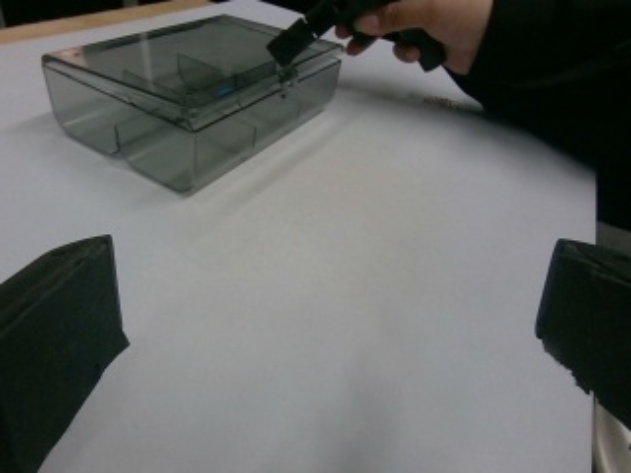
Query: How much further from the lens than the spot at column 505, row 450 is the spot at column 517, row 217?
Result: With the spot at column 505, row 450 set to zero depth, the spot at column 517, row 217 sits at 5.2 inches.
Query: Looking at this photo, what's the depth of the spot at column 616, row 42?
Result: Looking through the camera, the spot at column 616, row 42 is about 12.8 inches away.
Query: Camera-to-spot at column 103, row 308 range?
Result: In this image, the depth of the spot at column 103, row 308 is roughly 3.2 inches.
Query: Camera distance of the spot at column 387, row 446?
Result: The spot at column 387, row 446 sits 6.3 inches from the camera.
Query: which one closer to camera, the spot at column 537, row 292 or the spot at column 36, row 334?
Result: Measured from the camera, the closer of the spot at column 537, row 292 and the spot at column 36, row 334 is the spot at column 36, row 334.
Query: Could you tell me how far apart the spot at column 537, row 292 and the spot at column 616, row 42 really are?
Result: The spot at column 537, row 292 and the spot at column 616, row 42 are 8.5 inches apart.
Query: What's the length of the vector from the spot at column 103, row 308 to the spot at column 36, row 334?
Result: The distance from the spot at column 103, row 308 to the spot at column 36, row 334 is 0.7 inches.
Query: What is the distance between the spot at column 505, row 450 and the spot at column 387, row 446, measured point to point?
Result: As the crow flies, the spot at column 505, row 450 to the spot at column 387, row 446 is 1.9 inches.
